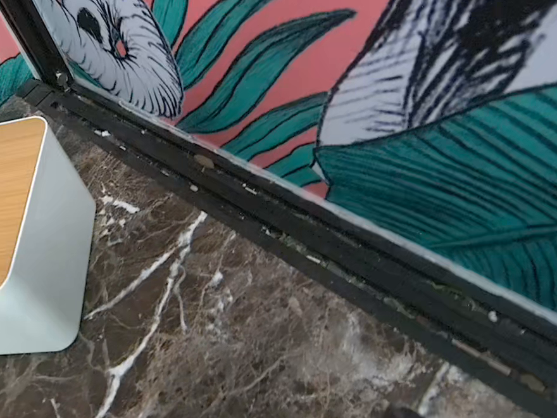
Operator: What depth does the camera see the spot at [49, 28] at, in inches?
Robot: about 17.4in
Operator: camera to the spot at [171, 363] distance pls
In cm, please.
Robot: about 27.6cm
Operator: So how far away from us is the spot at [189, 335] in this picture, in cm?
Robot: about 28.5cm
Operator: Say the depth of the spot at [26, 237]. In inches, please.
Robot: about 8.8in
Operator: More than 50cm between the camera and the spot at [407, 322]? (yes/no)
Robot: no
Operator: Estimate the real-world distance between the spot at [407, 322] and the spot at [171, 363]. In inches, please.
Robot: about 5.8in
